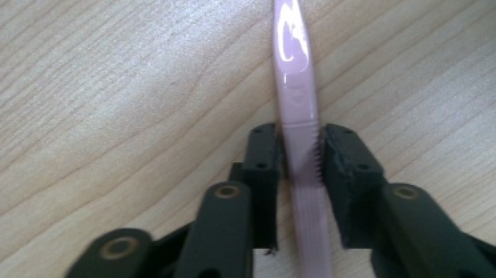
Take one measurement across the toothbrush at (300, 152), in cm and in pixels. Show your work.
Real span ≈ 1.0 cm
Opposite edges: (287, 154), (319, 150)
Apparent span = √((319 − 287)² + (154 − 150)²) = 32 px
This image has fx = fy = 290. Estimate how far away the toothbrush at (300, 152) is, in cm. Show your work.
Depth = focal length × real span ÷ apparent span = 290 × 1.0 ÷ 32 = 9.1 cm
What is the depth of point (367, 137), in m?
0.11
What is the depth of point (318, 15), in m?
0.10
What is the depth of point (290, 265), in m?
0.12
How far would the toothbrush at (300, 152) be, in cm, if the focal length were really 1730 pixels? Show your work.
Depth = focal length × real span ÷ apparent span = 1730 × 1.0 ÷ 32 = 54.1 cm
